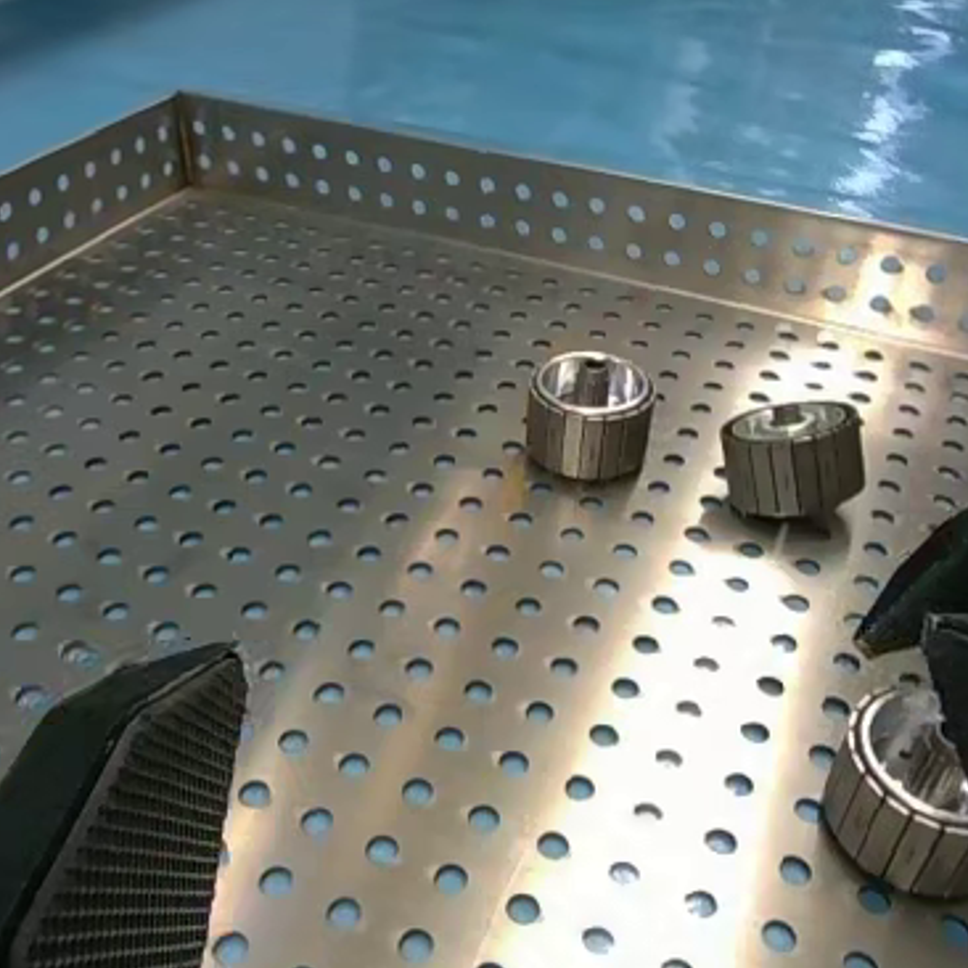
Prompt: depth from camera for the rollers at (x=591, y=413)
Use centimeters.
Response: 27.4 cm

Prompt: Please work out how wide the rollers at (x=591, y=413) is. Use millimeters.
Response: 33 mm

